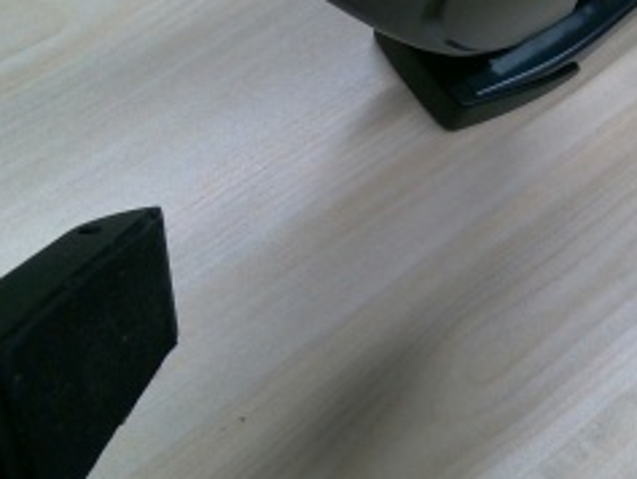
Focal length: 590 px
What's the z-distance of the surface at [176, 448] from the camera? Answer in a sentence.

The surface at [176, 448] sits about 15.6 cm away.

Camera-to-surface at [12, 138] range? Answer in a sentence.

It's about 18.2 cm away.

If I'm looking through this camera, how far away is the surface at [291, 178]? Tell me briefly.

17.6 cm from the camera.

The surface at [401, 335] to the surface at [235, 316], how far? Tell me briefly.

~4.6 cm

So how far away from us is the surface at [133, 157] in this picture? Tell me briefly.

17.9 cm.

